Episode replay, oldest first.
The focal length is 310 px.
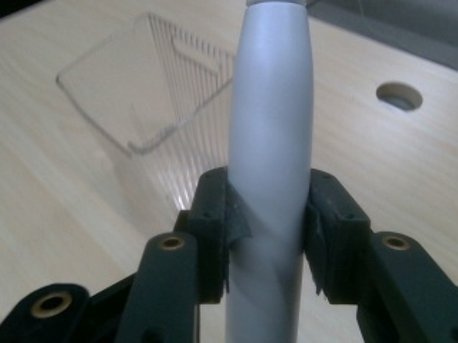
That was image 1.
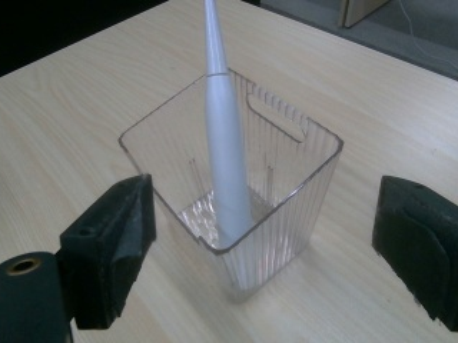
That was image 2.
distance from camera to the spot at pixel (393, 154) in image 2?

About 305 millimetres

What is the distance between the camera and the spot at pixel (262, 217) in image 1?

About 86 millimetres

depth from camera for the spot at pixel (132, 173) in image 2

About 320 millimetres

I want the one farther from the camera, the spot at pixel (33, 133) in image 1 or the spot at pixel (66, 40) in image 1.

The spot at pixel (66, 40) in image 1

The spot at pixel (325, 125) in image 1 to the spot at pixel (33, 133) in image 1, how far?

About 314 millimetres

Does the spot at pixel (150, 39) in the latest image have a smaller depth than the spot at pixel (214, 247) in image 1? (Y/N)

N

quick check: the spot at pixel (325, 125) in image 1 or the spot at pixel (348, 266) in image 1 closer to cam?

The spot at pixel (348, 266) in image 1

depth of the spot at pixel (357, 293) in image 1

About 74 millimetres

